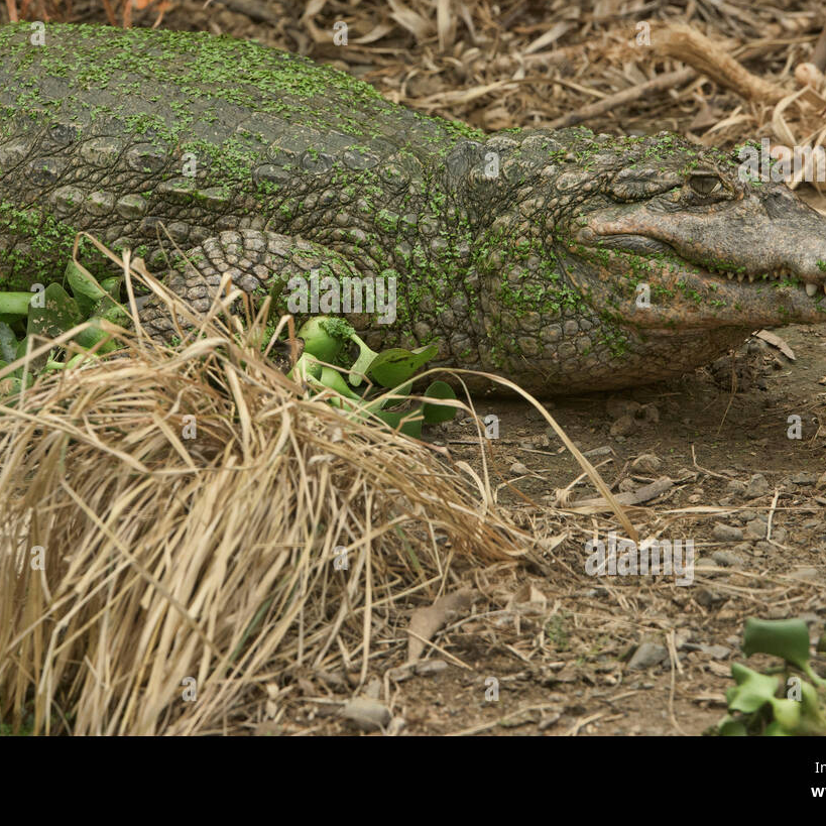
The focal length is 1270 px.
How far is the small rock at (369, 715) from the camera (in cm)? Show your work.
Edge pixels: (340, 714), (391, 714)
Actual span ≈ 10.3 cm
Span in pixels = 391 − 340 = 51 px
Distance from the camera = focal length × actual span / span in pixels = 1270 × 10.3 / 51 = 256.5 cm
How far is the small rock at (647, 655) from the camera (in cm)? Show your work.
Edge pixels: (628, 662), (668, 651)
Actual span ≈ 8.8 cm
Span in pixels = √((668 − 628)² + (662 − 651)²) = 41 px
Distance from the camera = focal length × actual span / span in pixels = 1270 × 8.8 / 41 = 272.6 cm
